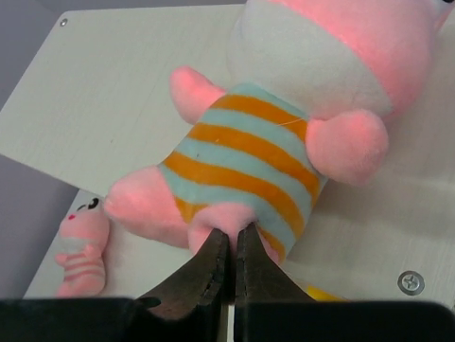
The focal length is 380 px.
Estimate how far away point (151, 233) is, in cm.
17.0
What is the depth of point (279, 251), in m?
0.156
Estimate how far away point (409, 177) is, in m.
0.199
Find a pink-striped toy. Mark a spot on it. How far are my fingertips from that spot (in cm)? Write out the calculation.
Where the fingertips would meet: pixel (236, 229), depth ~ 14.9 cm
Pink-striped toy: pixel (84, 229), depth ~ 69.0 cm
Forward = object depth - fingertip depth = 69.0 - 14.9 = 54.1 cm
Right of the fingertips ~ -30.1 cm
Down from the fingertips ~ 7.1 cm
Straight-line distance = sqrt(forward**2 + right**2 + down**2) = sqrt(54.1**2 + (-30.1)**2 + 7.1**2) = 62.3 cm
